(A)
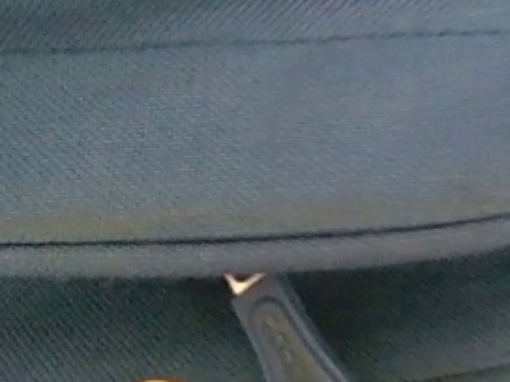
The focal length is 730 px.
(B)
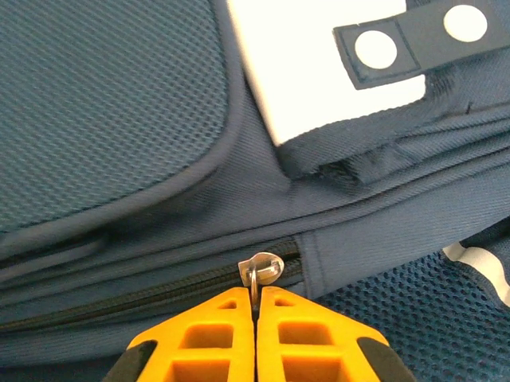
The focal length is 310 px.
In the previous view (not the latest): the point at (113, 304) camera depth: 12 centimeters
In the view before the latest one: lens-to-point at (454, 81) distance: 10 centimeters
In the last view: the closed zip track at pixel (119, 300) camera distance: 9 centimeters
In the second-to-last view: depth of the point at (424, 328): 11 centimeters
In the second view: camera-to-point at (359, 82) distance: 9 centimeters
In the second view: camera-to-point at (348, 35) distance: 9 centimeters
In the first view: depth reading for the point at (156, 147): 10 centimeters
